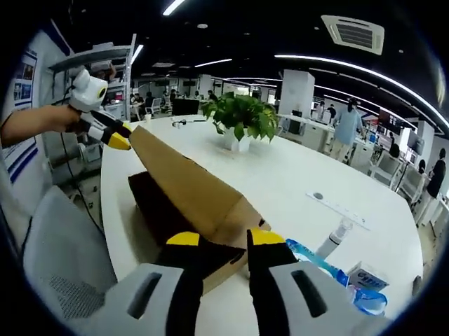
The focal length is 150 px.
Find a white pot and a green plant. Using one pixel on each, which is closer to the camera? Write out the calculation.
White pot: at (240, 146), depth ≈ 72.8 cm
Green plant: at (240, 112), depth ≈ 60.3 cm
Comparison: 60.3 < 72.8
Closer to the camera: green plant
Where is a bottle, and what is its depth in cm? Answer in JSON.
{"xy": [337, 234], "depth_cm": 18.2}
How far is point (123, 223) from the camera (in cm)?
27.4
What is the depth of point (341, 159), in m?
2.093
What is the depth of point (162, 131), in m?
0.978
